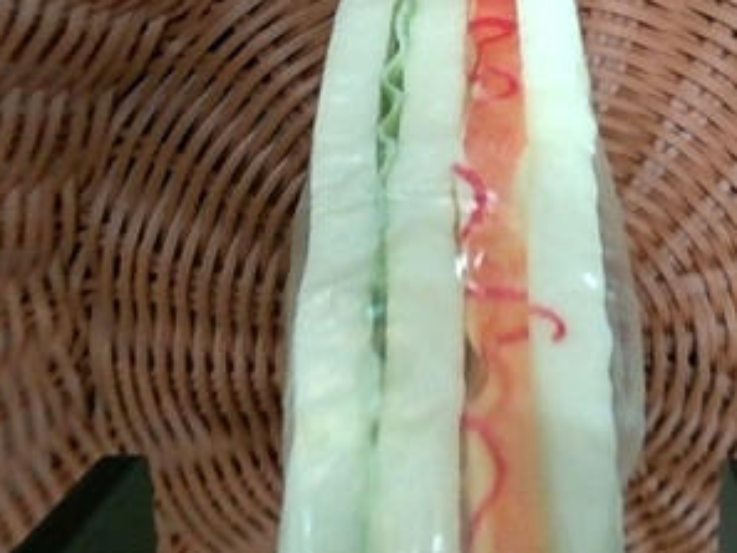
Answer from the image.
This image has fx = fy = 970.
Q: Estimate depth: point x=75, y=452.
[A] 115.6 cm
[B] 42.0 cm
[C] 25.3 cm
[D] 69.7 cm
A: [C]
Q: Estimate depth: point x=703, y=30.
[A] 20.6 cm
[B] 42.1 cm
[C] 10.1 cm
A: [A]
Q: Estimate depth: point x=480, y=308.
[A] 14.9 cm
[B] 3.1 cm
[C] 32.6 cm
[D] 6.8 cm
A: [A]
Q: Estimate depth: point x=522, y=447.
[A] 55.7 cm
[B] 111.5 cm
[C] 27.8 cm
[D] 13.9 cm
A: [D]
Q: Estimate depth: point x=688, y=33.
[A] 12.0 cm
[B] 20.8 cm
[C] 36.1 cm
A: [B]
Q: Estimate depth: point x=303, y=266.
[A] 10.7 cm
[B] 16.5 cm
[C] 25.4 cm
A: [B]
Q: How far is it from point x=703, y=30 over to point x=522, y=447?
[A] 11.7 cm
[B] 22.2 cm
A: [A]
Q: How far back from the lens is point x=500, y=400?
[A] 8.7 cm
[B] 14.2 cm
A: [B]
